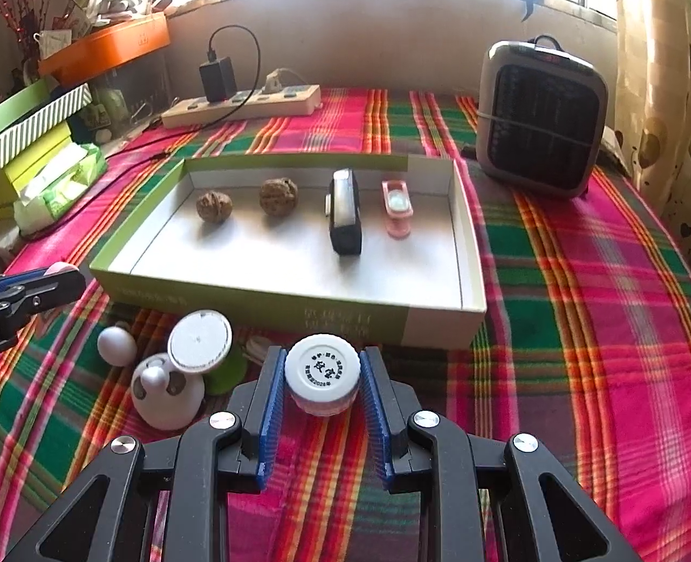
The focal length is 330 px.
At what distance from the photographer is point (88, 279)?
0.221m

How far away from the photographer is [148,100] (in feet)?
1.654

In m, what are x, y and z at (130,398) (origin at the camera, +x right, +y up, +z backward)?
(-0.123, -0.069, -0.155)

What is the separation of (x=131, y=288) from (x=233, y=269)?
2.82 inches

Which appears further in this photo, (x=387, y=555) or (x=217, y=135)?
(x=217, y=135)

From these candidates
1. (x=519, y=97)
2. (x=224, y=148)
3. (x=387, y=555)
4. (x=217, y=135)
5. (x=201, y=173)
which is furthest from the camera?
(x=217, y=135)

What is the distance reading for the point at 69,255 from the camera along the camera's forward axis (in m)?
0.244

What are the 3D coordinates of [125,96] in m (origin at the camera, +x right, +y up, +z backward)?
(-0.403, 0.346, -0.448)

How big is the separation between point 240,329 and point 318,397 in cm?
9.7

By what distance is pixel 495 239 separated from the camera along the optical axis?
0.230 meters

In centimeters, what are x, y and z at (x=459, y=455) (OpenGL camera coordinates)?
(2.7, -4.1, -6.7)

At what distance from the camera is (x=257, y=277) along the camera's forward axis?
21.2cm

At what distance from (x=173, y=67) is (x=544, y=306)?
0.742 metres

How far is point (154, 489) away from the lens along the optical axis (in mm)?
61

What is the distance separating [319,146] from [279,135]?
63 millimetres

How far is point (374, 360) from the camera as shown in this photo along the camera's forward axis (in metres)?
0.112

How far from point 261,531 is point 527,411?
0.462 ft

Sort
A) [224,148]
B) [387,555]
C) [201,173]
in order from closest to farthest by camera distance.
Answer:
[387,555] → [201,173] → [224,148]

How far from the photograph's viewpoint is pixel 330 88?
1.661 feet

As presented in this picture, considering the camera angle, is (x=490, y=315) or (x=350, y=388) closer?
(x=350, y=388)

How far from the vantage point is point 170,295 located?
0.174 meters

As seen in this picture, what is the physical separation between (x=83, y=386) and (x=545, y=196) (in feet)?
1.320

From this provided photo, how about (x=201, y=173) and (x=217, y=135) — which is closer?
(x=201, y=173)
